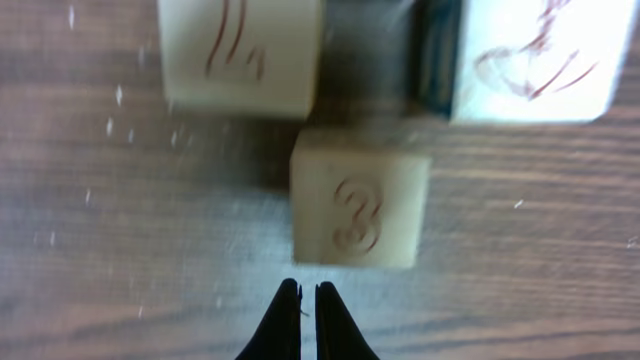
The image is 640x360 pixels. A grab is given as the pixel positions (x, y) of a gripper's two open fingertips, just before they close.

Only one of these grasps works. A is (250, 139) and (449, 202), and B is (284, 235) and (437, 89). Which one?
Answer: A

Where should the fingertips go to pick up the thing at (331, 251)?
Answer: [[260, 176], [440, 179]]

